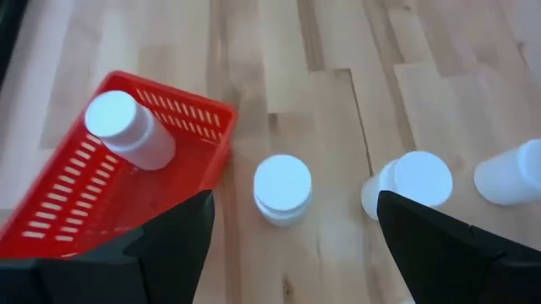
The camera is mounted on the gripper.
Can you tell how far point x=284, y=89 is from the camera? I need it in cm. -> 27 centimetres.
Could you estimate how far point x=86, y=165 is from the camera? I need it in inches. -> 8 inches.
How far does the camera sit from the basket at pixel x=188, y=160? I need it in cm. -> 25 centimetres.
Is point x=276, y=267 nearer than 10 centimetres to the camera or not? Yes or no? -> No.
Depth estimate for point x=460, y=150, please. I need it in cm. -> 24 centimetres.
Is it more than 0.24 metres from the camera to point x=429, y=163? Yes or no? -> No.
